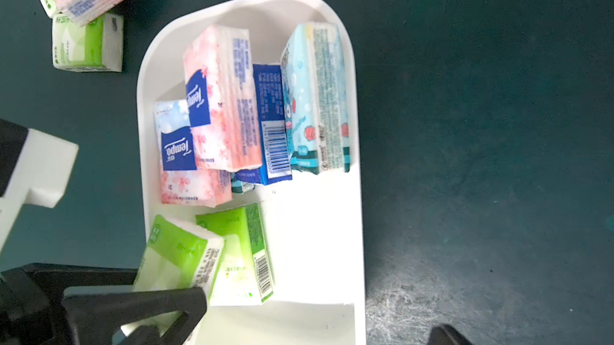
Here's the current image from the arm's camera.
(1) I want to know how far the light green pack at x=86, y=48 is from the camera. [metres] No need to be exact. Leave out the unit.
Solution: 0.30
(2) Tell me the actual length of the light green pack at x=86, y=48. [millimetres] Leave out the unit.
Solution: 74
